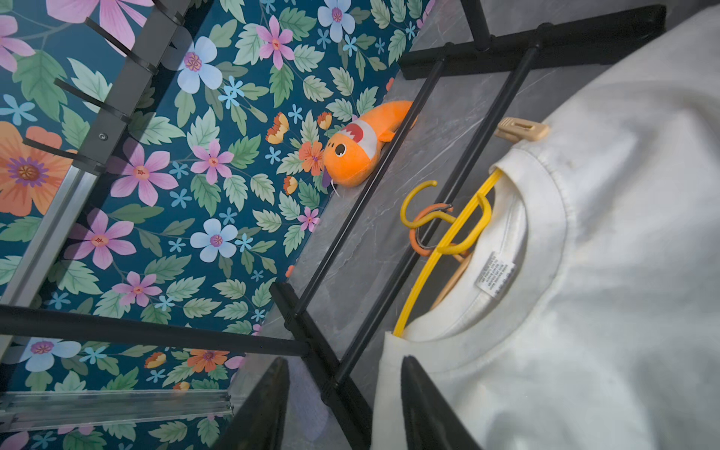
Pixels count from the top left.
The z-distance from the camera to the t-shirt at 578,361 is one hundred thirty-six millimetres.
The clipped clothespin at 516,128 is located two hundred fifty-two millimetres from the end effector's fingertips.
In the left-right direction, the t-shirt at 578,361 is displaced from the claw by one hundred twenty-six millimetres to the right.
